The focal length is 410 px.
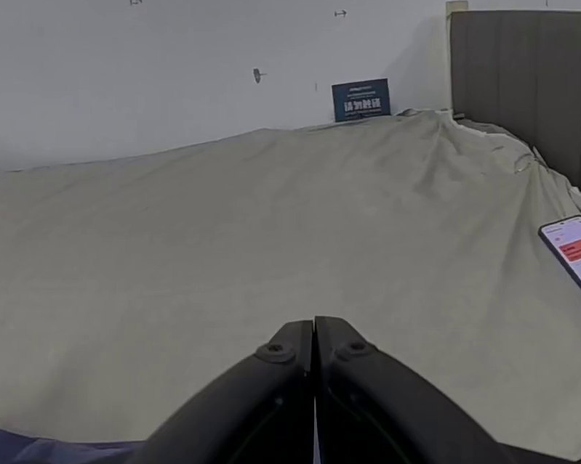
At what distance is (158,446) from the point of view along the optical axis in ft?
0.209

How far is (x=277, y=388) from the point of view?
0.269 feet

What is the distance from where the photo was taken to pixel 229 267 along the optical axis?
1.952ft

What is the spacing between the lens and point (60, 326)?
509 millimetres

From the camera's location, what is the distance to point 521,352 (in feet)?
1.221

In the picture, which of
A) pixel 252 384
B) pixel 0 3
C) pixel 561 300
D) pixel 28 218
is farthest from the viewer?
pixel 0 3

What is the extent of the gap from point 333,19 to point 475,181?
28.26 inches

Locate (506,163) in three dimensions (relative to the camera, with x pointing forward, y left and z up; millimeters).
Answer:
(699, -405, 116)

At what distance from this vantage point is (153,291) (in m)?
0.563

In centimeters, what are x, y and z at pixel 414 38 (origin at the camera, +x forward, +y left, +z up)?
(113.2, -38.3, 58.6)

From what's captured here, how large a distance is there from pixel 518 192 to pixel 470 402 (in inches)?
16.14

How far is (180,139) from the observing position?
1.262 m

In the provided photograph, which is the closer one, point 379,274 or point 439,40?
point 379,274

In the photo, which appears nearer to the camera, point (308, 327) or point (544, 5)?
point (308, 327)

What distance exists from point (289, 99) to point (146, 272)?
0.796 metres

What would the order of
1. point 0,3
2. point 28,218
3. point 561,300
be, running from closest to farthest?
point 561,300 → point 28,218 → point 0,3

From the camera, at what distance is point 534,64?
25.28 inches

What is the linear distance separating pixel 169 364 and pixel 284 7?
102.9 cm

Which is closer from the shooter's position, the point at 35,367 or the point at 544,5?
the point at 35,367

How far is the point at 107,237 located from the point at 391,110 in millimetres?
928

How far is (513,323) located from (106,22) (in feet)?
4.199

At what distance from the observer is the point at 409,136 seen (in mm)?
959

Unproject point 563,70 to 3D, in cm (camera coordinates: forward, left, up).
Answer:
(55.7, -46.3, 25.5)
